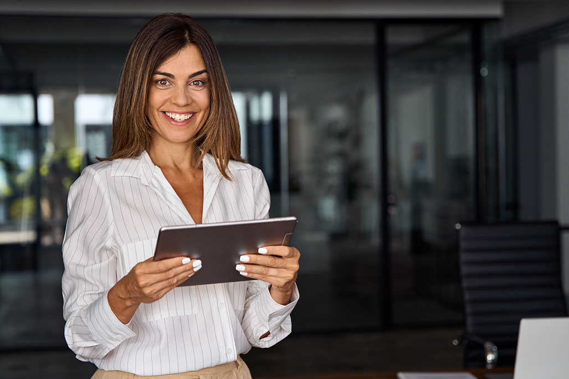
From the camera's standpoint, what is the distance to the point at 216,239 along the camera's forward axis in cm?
114

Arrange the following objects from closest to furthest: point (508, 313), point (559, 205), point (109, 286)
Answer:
1. point (109, 286)
2. point (508, 313)
3. point (559, 205)

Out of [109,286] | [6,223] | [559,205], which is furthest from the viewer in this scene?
[559,205]

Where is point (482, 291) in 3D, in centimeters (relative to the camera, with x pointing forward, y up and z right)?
(306, -50, 96)

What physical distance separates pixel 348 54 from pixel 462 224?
285cm

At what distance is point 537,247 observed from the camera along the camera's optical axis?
3133 mm

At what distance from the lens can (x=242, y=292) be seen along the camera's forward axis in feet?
4.73

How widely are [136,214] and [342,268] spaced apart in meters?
4.38

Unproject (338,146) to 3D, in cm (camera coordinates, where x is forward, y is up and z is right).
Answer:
(562, 38, 48)

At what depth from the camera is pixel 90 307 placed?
49.3 inches

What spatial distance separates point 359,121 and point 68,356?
316cm

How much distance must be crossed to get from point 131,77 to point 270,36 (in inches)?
166

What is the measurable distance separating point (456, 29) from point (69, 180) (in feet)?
12.1

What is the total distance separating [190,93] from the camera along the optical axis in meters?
1.40

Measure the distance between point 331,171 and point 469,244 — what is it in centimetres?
261

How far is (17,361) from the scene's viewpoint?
4.90 m

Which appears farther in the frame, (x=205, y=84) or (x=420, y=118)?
(x=420, y=118)

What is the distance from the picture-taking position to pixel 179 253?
3.71ft

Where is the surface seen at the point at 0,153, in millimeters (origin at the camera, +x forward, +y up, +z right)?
(5167, 298, -2341)

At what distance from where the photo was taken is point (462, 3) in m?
5.55

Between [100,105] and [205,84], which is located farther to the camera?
[100,105]

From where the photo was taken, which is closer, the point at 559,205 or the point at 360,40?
the point at 360,40

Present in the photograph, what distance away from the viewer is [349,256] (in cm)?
564
